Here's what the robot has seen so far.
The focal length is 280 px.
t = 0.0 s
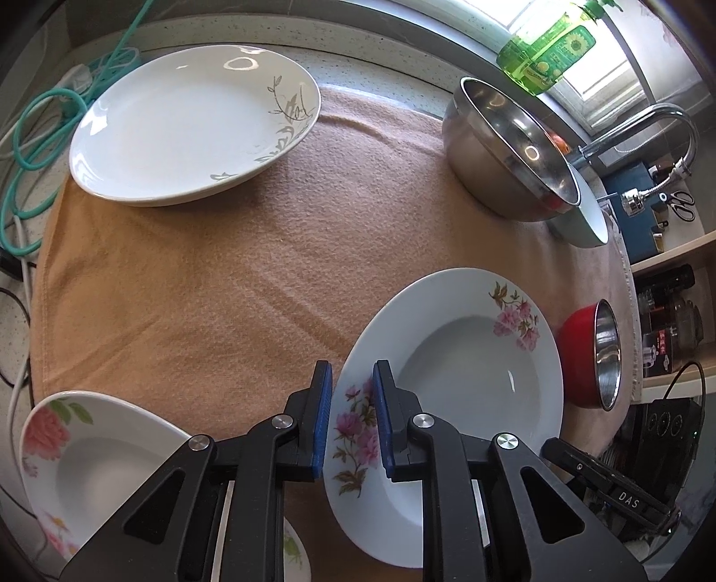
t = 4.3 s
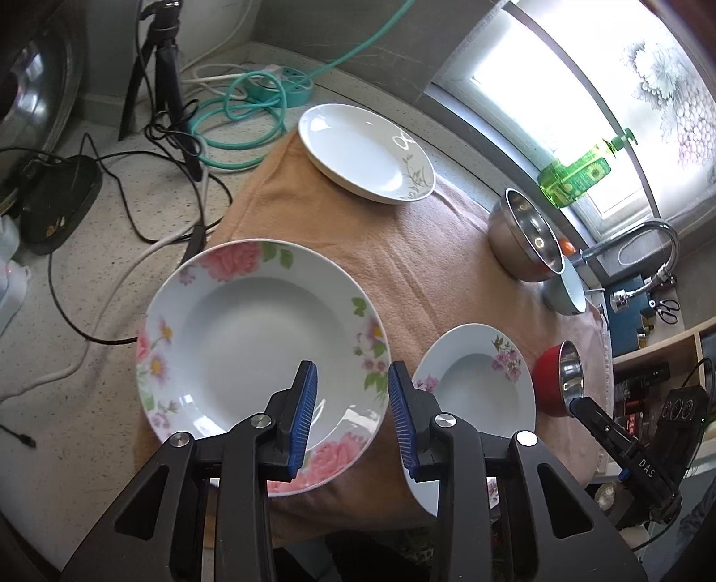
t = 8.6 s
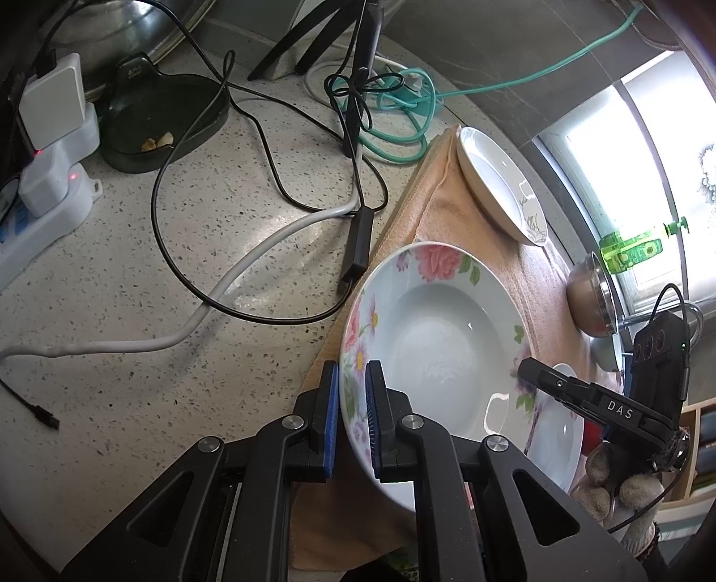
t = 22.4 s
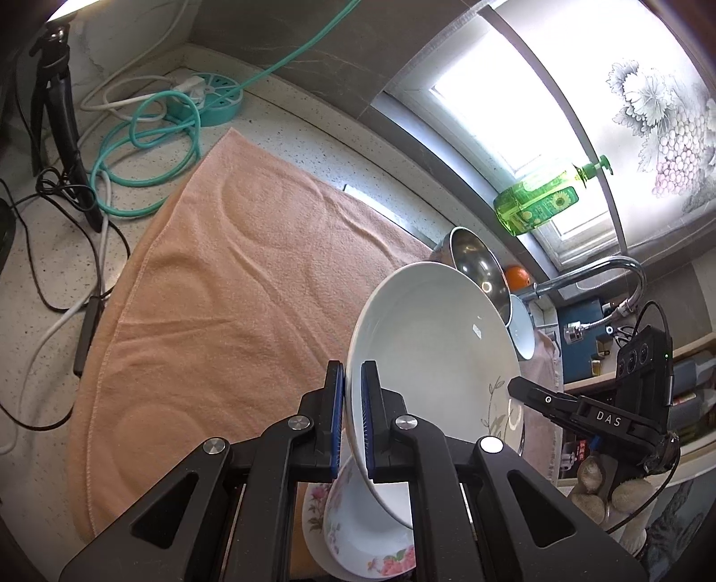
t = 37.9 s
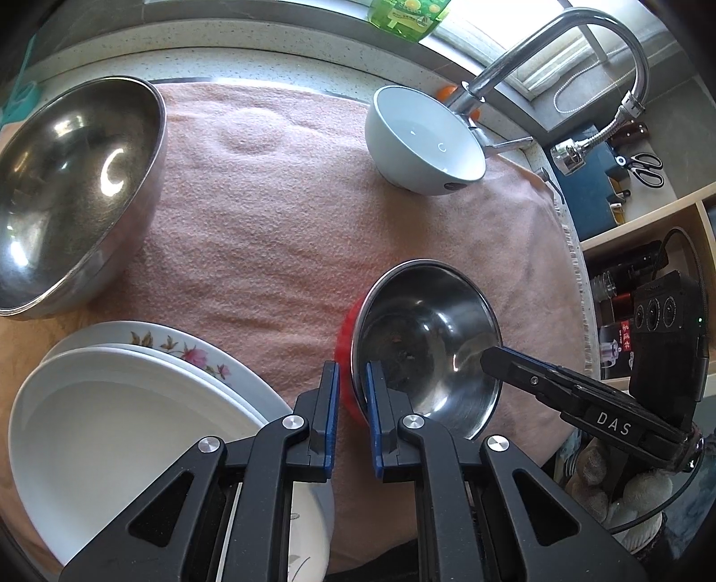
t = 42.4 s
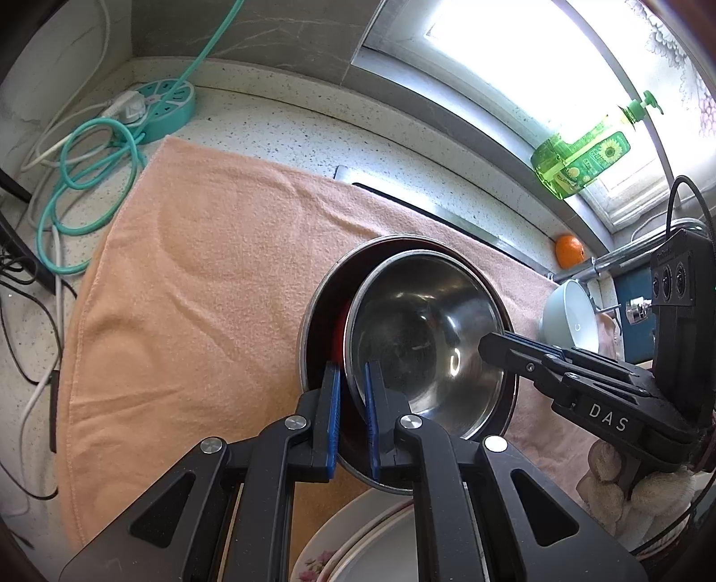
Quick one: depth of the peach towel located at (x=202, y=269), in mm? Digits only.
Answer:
174
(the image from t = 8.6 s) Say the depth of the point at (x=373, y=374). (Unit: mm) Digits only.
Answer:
109
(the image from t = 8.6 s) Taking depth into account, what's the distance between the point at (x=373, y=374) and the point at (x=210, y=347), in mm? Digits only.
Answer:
109
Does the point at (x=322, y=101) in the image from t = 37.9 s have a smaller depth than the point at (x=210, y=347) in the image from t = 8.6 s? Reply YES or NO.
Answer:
NO.
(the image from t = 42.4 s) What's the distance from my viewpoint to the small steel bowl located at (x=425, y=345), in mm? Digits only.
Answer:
176
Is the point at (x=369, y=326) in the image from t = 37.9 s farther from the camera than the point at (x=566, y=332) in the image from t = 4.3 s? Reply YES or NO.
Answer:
NO.
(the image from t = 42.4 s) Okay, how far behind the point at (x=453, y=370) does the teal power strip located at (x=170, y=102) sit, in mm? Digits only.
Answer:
40
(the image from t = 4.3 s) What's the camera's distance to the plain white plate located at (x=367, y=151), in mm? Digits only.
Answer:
321
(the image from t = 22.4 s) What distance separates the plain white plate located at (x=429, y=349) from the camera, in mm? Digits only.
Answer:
185
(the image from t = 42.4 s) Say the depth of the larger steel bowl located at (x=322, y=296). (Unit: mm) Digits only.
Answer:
126
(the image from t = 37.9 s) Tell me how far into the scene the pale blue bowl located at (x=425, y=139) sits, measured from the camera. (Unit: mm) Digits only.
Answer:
217
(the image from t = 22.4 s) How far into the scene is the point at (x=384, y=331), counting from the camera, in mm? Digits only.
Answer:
159
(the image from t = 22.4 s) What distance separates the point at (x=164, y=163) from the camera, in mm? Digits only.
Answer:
238
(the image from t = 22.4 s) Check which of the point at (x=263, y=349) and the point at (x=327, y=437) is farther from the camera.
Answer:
point at (x=263, y=349)
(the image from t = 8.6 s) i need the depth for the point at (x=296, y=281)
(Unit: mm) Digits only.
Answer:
194
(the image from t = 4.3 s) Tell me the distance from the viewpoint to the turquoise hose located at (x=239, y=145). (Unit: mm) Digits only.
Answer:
282
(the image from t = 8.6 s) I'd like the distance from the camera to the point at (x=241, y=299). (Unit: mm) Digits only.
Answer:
173
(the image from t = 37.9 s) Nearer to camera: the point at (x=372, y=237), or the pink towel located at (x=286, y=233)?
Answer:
pink towel located at (x=286, y=233)
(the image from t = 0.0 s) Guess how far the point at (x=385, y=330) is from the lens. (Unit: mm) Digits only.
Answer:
133
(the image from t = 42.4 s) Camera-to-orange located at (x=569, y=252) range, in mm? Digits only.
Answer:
407
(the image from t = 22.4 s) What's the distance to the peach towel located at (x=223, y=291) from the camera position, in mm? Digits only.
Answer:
208
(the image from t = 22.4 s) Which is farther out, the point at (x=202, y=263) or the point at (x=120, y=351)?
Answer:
point at (x=202, y=263)
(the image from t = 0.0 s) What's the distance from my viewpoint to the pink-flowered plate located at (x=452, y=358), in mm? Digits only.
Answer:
162
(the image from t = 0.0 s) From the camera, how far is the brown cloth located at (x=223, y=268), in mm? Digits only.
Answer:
134
